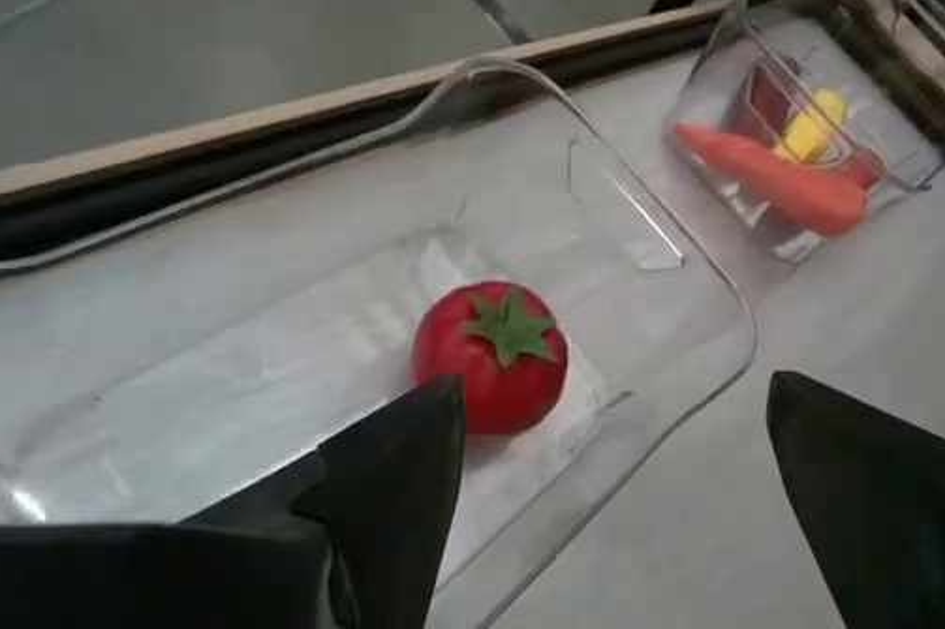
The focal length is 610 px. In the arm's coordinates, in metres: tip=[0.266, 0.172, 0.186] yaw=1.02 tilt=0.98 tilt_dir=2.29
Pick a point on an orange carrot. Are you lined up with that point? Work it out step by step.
Orange carrot: at (784, 164)
Where the gripper would land if it went straight down: (407, 567)
Offset right in the picture ≈ 0.211 m
Offset up in the picture ≈ 0.260 m
Picture right, in the arm's axes = (cos(yaw), sin(yaw)) = (cos(1.02), sin(1.02)) = (0.523, 0.852)
Picture up, in the arm's axes = (-sin(yaw), cos(yaw)) = (-0.852, 0.523)
Move = offset right · picture right + offset up · picture up = 0.211 · (0.523, 0.852) + 0.260 · (-0.852, 0.523) = (-0.111, 0.316) m
Target = tip + move = (0.266, 0.172) + (-0.111, 0.316) = (0.155, 0.488) m
Length of the move = √((-0.111)² + 0.316²) = 0.335 m
Lined up (within 0.02 m)? 0.335 ≥ 0.02, so no
